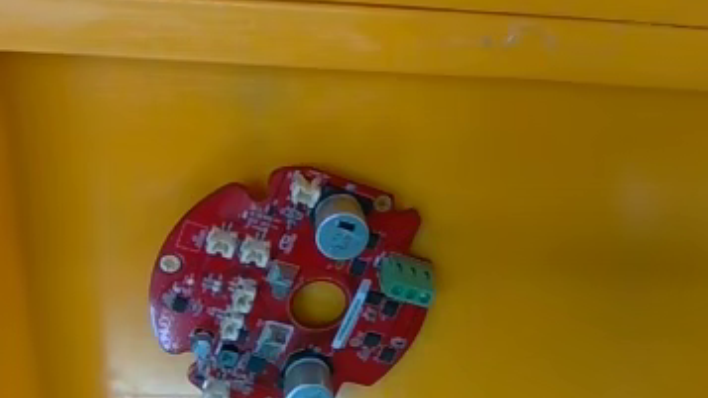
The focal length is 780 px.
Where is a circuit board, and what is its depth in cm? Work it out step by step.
Position in the image: (229, 284)
Edges: (154, 323), (407, 255)
Size in pixels = sqrt((407 - 154)^2 + (323 - 255)^2) = 262 px
Actual size: about 8.5 cm
Distance from the camera = focal length * actual size / size in pixels = 780 * 8.5 / 262 = 25.3 cm
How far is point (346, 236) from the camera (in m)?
0.236
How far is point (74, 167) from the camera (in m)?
0.250
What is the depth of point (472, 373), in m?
0.285
